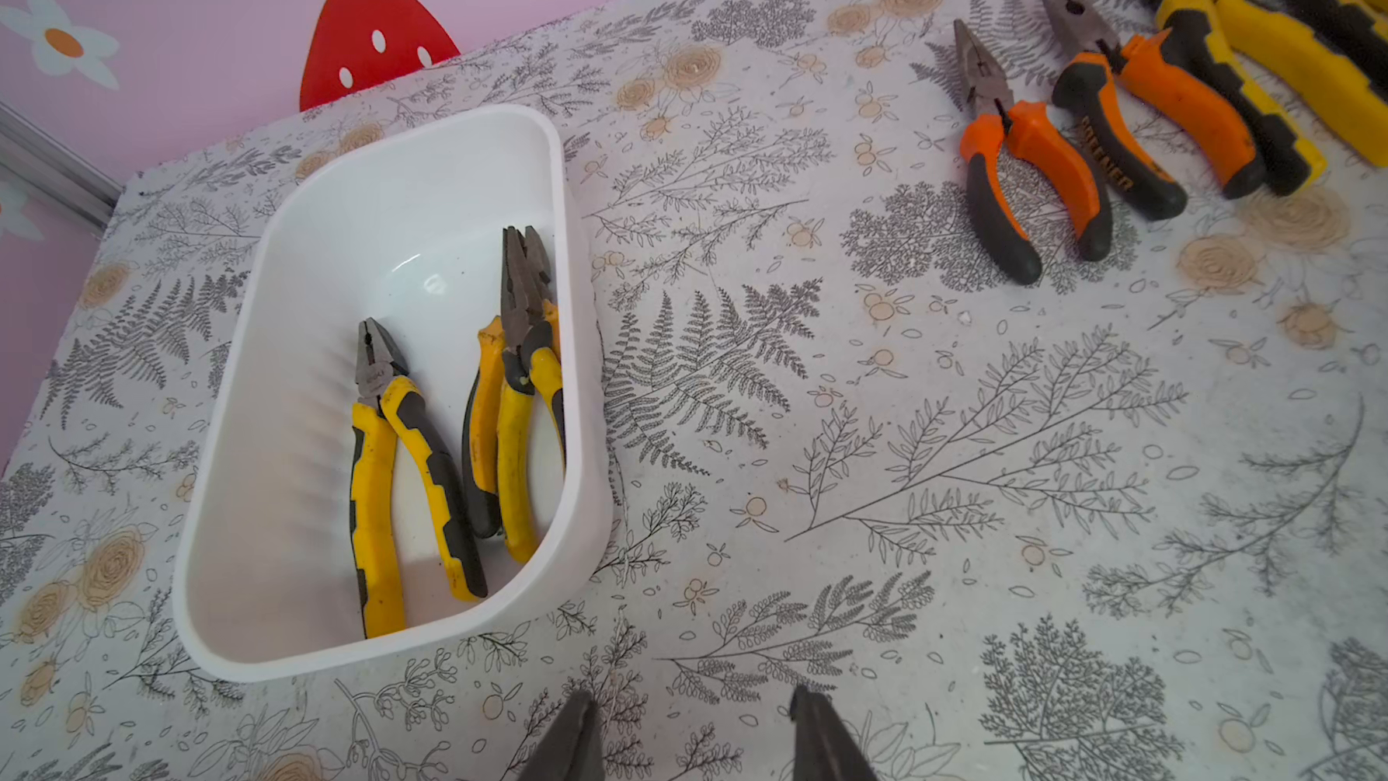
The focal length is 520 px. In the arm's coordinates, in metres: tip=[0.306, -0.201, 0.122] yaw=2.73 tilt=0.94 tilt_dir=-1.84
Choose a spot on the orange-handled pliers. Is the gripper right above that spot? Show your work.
Orange-handled pliers: pixel (1016, 126)
Spot straight below the gripper: (768, 697)
Error right in the image ~ 0.136 m
Error up in the image ~ 0.234 m
Image right, in the arm's axes = (cos(yaw), sin(yaw)) = (cos(2.73), sin(2.73)) = (-0.916, 0.400)
Image up, in the arm's axes = (-sin(yaw), cos(yaw)) = (-0.400, -0.916)
Move = error right * image right + error up * image up = 0.136 * (-0.916, 0.400) + 0.234 * (-0.400, -0.916) = (-0.218, -0.160) m
Target = tip + move = (0.306, -0.201) + (-0.218, -0.160) = (0.088, -0.361) m
Distance to move = sqrt((-0.218)**2 + (-0.160)**2) = 0.270 m
Lined up (within 0.02 m)? 0.270 >= 0.02, so no
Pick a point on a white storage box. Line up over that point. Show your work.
White storage box: pixel (384, 238)
Spot straight below the gripper: (768, 697)
Error right in the image ~ -0.206 m
Error up in the image ~ 0.220 m
Image right, in the arm's axes = (cos(yaw), sin(yaw)) = (cos(2.73), sin(2.73)) = (-0.916, 0.400)
Image up, in the arm's axes = (-sin(yaw), cos(yaw)) = (-0.400, -0.916)
Move = error right * image right + error up * image up = -0.206 * (-0.916, 0.400) + 0.220 * (-0.400, -0.916) = (0.101, -0.284) m
Target = tip + move = (0.306, -0.201) + (0.101, -0.284) = (0.407, -0.485) m
Distance to move = sqrt(0.101**2 + (-0.284)**2) = 0.301 m
Lined up to begin with (within 0.02 m)? 0.301 >= 0.02, so no
